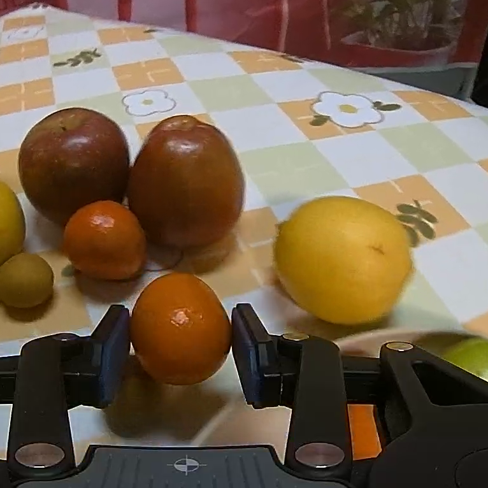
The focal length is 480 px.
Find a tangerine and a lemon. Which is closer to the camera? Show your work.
Tangerine: at (179, 332), depth ≈ 13.5 cm
Lemon: at (342, 252), depth ≈ 17.8 cm
Comparison: 13.5 < 17.8
Closer to the camera: tangerine
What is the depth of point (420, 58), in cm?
103.1
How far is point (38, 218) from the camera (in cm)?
27.4
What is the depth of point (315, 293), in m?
0.19
